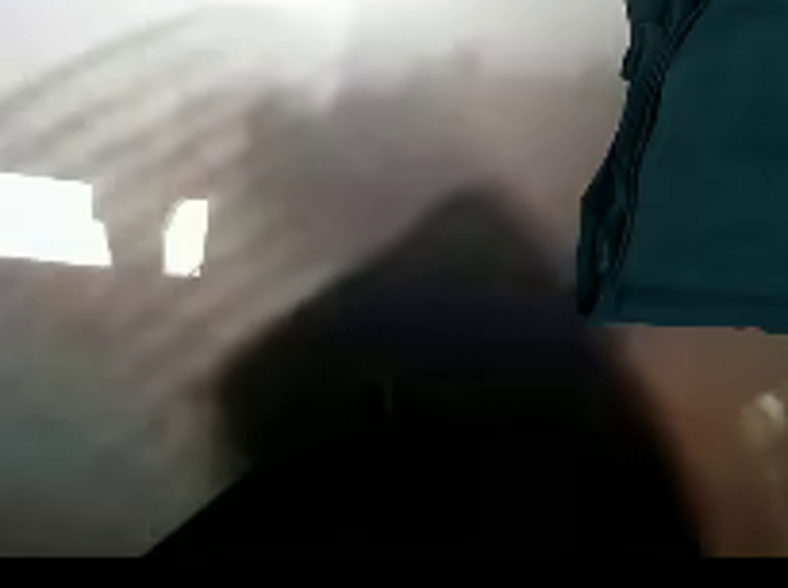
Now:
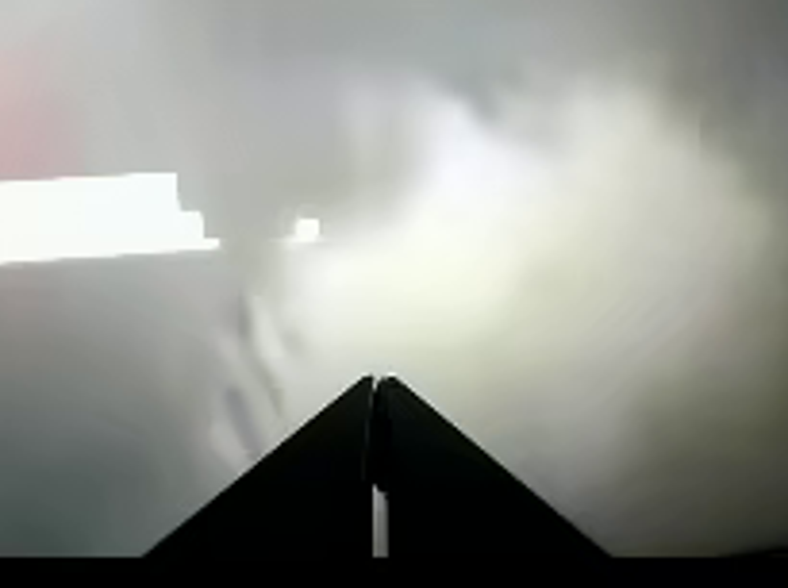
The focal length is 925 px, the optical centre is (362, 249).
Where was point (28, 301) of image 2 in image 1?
[65, 318]
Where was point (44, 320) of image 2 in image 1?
[74, 335]
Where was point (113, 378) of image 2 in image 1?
[119, 390]
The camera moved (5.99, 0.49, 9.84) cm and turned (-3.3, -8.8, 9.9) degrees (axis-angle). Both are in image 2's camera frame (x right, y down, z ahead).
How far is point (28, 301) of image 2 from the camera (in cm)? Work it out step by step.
Same point in image 1: (65, 318)
Lens distortion: small
Corrected for the turn = (65, 318) rotated by (3.3, 8.8, -9.9) degrees = (227, 299)
Disparity in x = 227 − 28 = 199 px
Pixels from centre = 227 − 362 = -135 px
Depth = (focal length × move right − pixels from centre × move ahead) / disparity = (925 × 5.99 − (-135) × 9.84) / 199 = (5540.75 − (-1328.4)) / 199 = 6869.15 / 199 = 34.5 cm
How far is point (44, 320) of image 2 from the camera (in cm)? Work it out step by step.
Same point in image 1: (74, 335)
Lens distortion: small
Corrected for the turn = (74, 335) rotated by (3.3, 8.8, -9.9) degrees = (238, 314)
Disparity in x = 238 − 44 = 194 px
Pixels from centre = 238 − 362 = -124 px
Depth = (focal length × move right − pixels from centre × move ahead) / disparity = (925 × 5.99 − (-124) × 9.84) / 194 = (5540.75 − (-1220.16)) / 194 = 6760.91 / 194 = 34.9 cm
